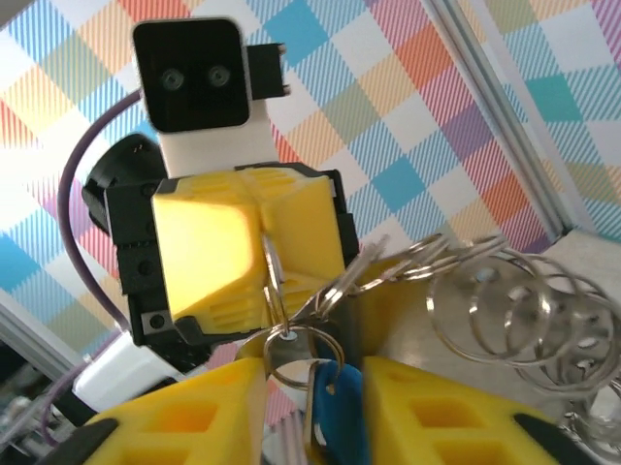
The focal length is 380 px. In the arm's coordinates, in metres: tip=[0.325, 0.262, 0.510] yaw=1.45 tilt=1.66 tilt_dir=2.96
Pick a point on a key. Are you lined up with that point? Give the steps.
Key: at (337, 412)
Where the gripper would land if lowered straight down: (312, 377)
Gap right in the image ≈ 0.002 m
Gap up in the image ≈ -0.005 m
Image right, in the arm's axes = (cos(yaw), sin(yaw)) = (cos(1.45), sin(1.45)) = (0.121, 0.993)
Image up, in the arm's axes = (-sin(yaw), cos(yaw)) = (-0.993, 0.121)
Move = gap right · image right + gap up · image up = 0.002 · (0.121, 0.993) + (-0.005) · (-0.993, 0.121) = (0.005, 0.001) m
Target = tip + move = (0.325, 0.262) + (0.005, 0.001) = (0.330, 0.263) m
Distance to move = √(0.005² + 0.001²) = 0.005 m
Lined up (within 0.02 m)? 0.005 < 0.02, so yes
